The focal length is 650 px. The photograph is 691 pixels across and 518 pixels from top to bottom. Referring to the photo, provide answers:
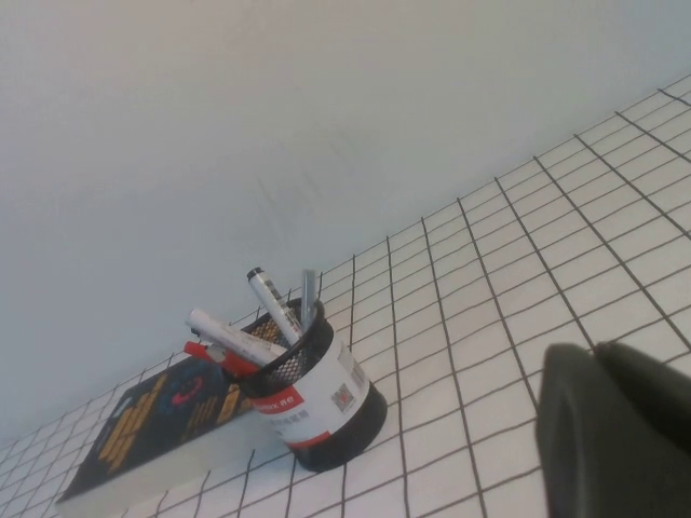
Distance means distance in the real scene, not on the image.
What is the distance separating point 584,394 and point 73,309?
2.833 feet

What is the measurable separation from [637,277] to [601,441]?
414 mm

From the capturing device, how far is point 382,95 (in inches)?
28.08

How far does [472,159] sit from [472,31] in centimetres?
13.7

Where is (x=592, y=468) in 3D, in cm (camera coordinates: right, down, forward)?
(2.9, 2.3, 7.5)

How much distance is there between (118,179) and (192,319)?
0.38 metres

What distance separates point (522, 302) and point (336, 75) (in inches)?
13.33

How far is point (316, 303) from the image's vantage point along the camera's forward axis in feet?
1.57

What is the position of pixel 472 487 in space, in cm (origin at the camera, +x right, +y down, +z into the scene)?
(7.9, 13.0, 38.5)

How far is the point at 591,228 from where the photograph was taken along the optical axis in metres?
0.54

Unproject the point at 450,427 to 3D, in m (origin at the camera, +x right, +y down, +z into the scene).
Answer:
(0.076, 0.108, 0.438)

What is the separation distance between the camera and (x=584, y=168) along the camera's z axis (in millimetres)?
636

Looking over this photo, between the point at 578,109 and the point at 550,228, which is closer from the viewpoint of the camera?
the point at 550,228

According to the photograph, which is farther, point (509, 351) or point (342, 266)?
point (342, 266)

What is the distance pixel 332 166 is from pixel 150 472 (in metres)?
0.38

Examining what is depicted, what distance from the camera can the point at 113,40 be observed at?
704 mm

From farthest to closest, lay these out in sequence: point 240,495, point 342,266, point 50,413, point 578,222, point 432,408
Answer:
point 50,413 > point 342,266 > point 578,222 > point 240,495 > point 432,408

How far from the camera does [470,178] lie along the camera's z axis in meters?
0.75

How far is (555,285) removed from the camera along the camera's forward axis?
0.50 m

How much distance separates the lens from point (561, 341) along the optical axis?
44.5cm

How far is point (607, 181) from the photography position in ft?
1.94

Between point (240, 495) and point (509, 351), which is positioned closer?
point (509, 351)

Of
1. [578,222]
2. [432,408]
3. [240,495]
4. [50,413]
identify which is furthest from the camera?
[50,413]
